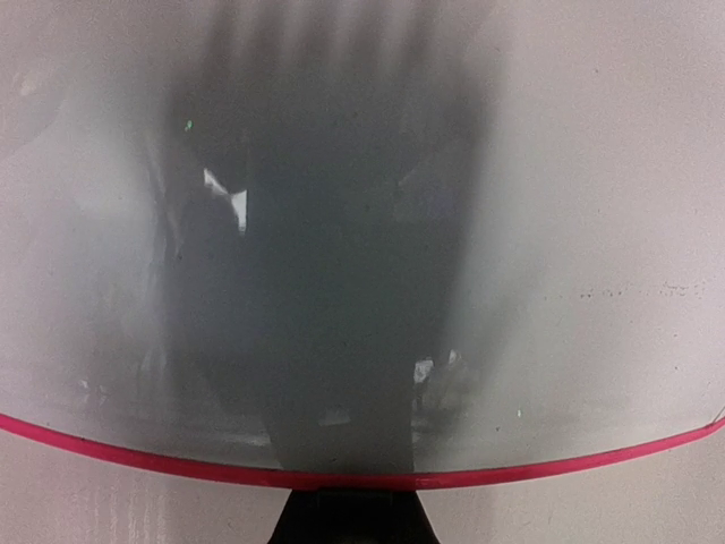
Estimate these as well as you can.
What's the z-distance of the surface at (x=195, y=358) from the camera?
109 mm

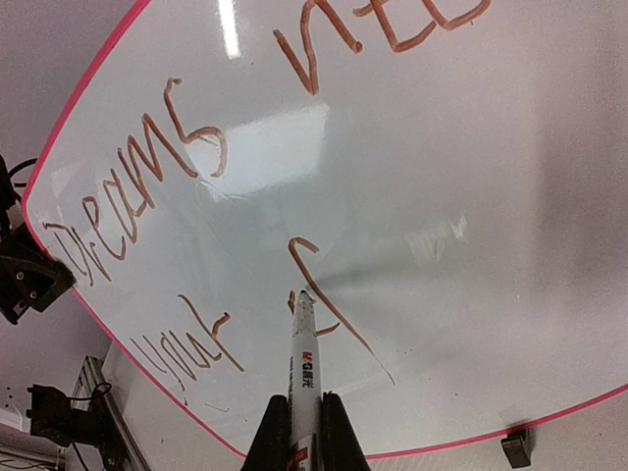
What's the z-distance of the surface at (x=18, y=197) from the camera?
234 mm

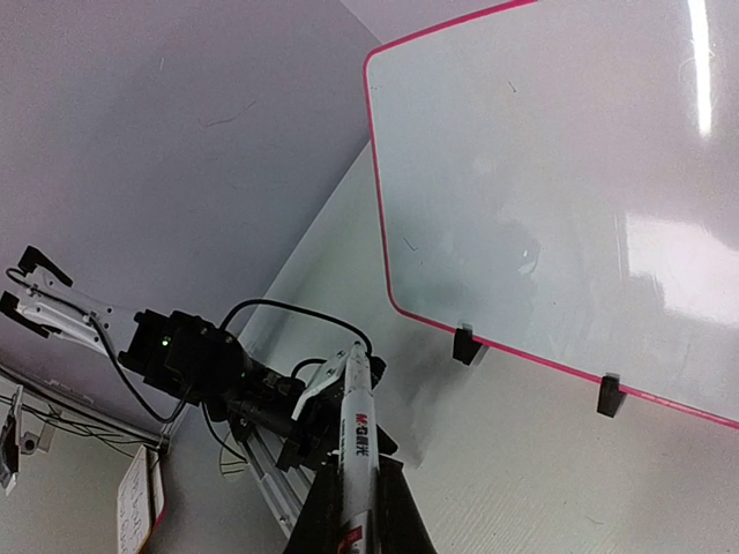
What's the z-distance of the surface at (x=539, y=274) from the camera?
300 mm

